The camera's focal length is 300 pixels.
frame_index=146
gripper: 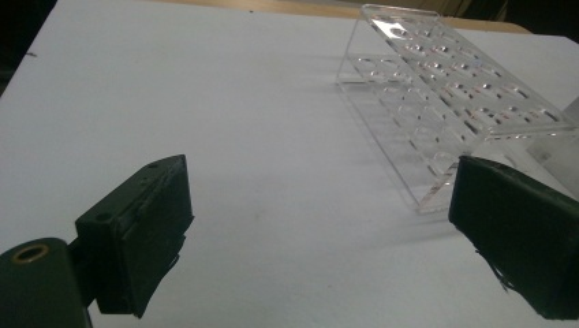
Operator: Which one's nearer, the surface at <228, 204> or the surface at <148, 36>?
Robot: surface at <228, 204>
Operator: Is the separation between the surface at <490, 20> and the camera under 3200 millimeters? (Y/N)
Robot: Y.
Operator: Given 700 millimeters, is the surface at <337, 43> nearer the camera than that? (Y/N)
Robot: Y.
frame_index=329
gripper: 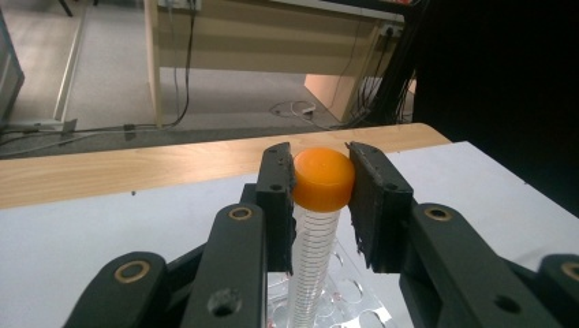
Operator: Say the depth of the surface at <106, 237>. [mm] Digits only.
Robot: 265
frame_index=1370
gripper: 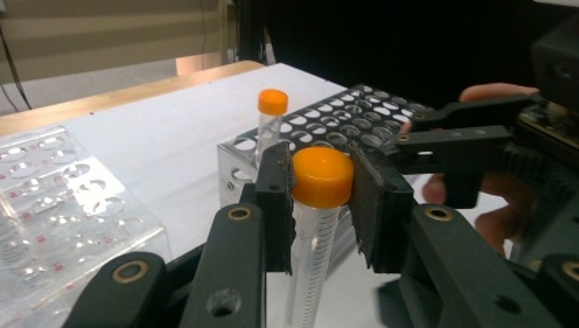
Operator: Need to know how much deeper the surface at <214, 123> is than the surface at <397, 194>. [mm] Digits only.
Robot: 345
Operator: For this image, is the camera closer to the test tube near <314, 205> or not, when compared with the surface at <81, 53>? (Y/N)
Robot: Y.
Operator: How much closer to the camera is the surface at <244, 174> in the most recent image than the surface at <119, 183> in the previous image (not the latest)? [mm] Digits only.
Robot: 96
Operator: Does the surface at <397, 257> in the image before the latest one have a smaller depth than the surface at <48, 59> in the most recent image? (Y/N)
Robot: Y.
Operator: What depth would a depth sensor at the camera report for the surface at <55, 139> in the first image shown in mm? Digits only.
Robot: 184
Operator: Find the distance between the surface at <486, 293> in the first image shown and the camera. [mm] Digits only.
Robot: 168
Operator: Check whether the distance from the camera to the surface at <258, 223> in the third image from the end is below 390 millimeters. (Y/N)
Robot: Y.
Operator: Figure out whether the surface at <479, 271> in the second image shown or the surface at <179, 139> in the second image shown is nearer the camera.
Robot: surface at <479, 271> in the second image shown
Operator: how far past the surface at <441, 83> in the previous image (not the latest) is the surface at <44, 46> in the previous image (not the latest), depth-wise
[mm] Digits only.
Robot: 707
